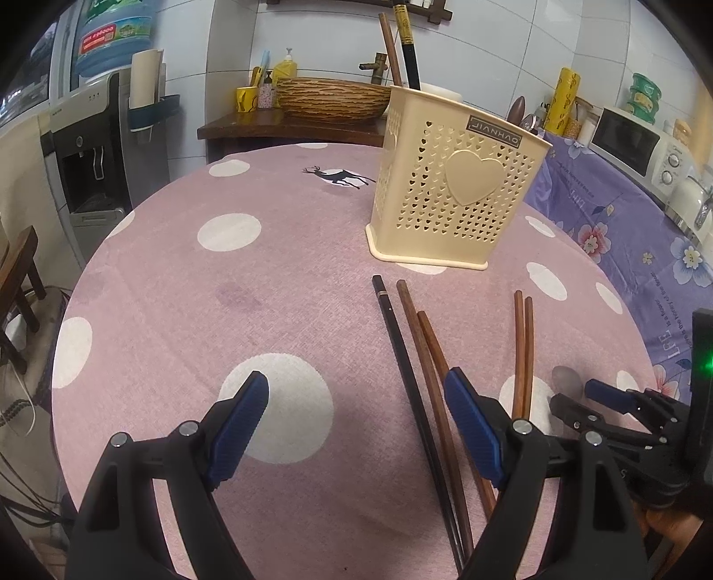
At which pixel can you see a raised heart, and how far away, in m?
(459, 192), 0.205 m

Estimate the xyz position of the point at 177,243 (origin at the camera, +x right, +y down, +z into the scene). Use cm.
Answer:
(-18.1, -5.7, 22.9)

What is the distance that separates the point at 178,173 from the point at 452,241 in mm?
965

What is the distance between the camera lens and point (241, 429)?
82 mm

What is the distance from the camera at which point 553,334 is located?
8.81 inches

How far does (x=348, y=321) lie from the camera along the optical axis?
0.20 metres

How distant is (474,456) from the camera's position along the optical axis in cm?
7.6

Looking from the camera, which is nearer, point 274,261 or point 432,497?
point 432,497

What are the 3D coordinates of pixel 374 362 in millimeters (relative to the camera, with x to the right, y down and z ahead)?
(11, 41, 177)

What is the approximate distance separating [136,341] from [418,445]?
204 millimetres

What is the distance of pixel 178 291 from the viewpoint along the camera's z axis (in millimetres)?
189

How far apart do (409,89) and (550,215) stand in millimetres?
985

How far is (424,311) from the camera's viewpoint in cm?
21.0

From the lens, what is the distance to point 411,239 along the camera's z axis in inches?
9.53

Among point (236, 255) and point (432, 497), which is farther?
point (236, 255)

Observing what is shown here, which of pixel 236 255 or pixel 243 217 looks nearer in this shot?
pixel 236 255

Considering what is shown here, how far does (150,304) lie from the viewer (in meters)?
0.17

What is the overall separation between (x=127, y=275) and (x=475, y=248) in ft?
1.12
